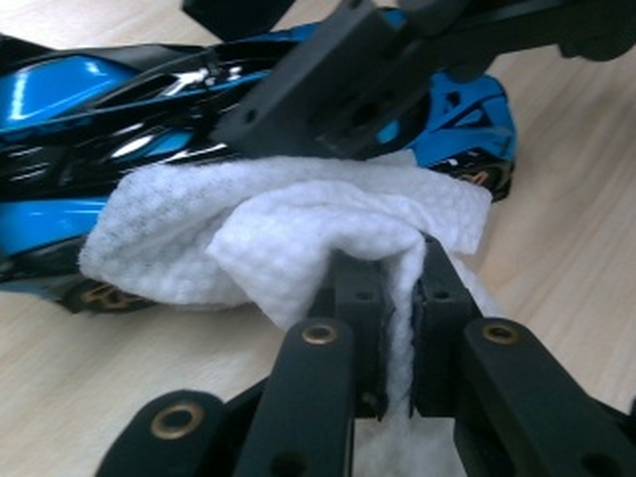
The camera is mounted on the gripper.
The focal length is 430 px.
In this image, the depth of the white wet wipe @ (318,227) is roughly 7.1 cm.
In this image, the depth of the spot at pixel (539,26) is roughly 6.1 cm.
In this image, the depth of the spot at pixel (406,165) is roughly 9.3 cm.
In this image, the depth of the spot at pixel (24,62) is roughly 10.5 cm.
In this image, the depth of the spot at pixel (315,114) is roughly 7.9 cm.
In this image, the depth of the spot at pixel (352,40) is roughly 7.0 cm.
